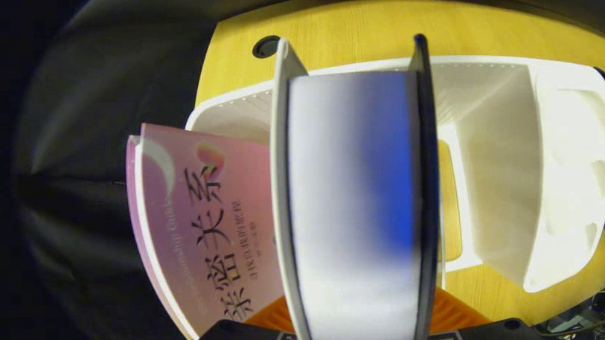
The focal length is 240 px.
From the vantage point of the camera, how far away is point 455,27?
0.255 metres

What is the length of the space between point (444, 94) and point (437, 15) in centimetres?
26.0

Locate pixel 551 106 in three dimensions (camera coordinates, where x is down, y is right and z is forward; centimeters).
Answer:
(-5.1, 15.6, 8.4)

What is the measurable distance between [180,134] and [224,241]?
75 mm

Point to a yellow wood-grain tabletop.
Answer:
(367,27)

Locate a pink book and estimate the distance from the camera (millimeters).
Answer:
(207, 228), 127 millimeters

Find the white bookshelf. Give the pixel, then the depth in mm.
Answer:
[545,175], 94 mm

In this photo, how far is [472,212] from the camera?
242mm

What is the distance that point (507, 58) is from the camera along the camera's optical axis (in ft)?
0.297

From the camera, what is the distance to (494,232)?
0.182m

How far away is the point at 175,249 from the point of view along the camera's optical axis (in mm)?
104

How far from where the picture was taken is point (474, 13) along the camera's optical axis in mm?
241

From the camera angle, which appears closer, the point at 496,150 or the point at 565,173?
the point at 565,173

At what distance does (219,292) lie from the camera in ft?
0.389

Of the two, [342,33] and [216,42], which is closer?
[342,33]

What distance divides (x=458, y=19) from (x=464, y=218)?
36.3cm

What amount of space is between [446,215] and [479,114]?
154 mm

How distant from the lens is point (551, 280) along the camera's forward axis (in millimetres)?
94

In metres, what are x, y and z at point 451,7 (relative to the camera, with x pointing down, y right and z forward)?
(-0.323, 0.222, 0.255)

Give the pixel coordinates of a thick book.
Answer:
[351, 228]

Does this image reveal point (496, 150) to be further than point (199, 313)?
Yes
